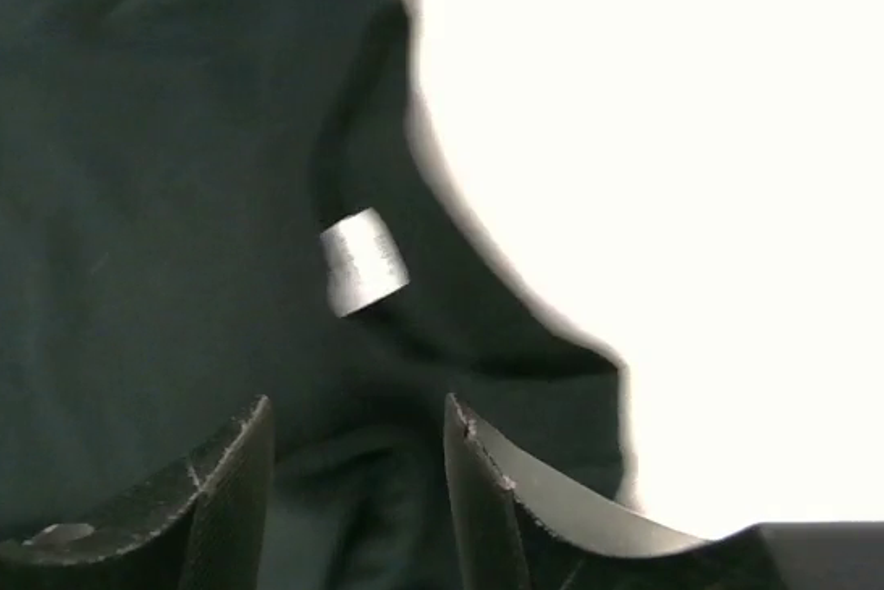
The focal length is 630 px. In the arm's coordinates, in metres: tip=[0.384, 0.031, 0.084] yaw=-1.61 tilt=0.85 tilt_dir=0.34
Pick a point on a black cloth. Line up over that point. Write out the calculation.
Black cloth: pixel (113, 133)
Where the gripper would land: (438, 367)
Offset right in the picture ≈ -0.135 m
Offset up in the picture ≈ 0.089 m
Picture right, in the arm's axes = (cos(yaw), sin(yaw)) = (cos(-1.61), sin(-1.61)) = (-0.039, -0.999)
Picture up, in the arm's axes = (-sin(yaw), cos(yaw)) = (0.999, -0.039)
Move = offset right × picture right + offset up × picture up = -0.135 × (-0.039, -0.999) + 0.089 × (0.999, -0.039) = (0.094, 0.131) m
Goal = tip + move = (0.384, 0.031) + (0.094, 0.131) = (0.478, 0.162) m
Distance to move = √(0.094² + 0.131²) = 0.161 m
Lined up before the move (within 0.02 m)? 0.161 ≥ 0.02, so no
